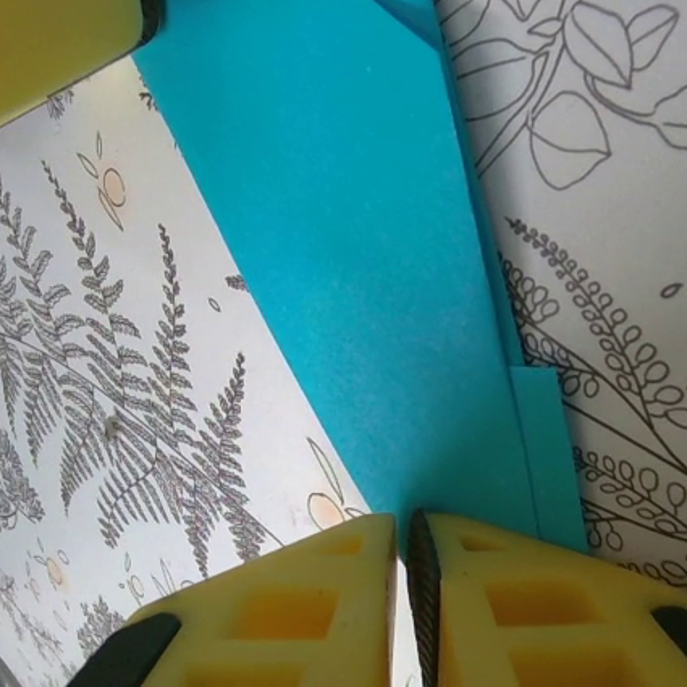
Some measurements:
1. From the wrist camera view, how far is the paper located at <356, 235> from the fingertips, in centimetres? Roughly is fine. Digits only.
5
